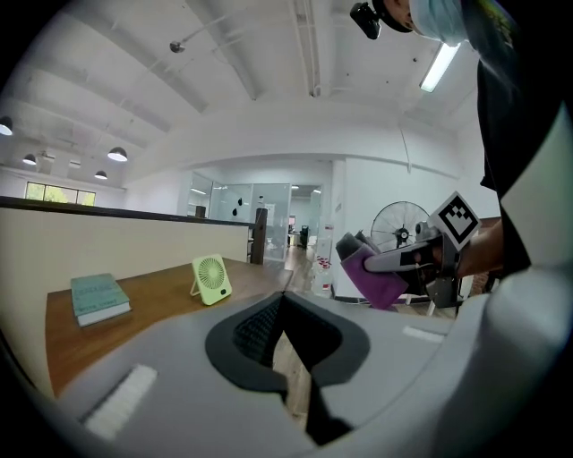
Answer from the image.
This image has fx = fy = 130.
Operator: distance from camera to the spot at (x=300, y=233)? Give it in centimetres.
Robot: The camera is 477.2 cm from the spot at (x=300, y=233).
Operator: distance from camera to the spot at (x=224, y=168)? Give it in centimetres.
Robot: The camera is 433.4 cm from the spot at (x=224, y=168).
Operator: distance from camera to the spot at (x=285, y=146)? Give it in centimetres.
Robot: The camera is 203.5 cm from the spot at (x=285, y=146).
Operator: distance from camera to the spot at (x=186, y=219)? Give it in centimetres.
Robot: The camera is 71.3 cm from the spot at (x=186, y=219).
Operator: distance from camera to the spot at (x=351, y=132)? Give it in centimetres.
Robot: The camera is 182.5 cm from the spot at (x=351, y=132).
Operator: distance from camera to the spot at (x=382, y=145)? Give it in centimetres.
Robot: The camera is 170.1 cm from the spot at (x=382, y=145).
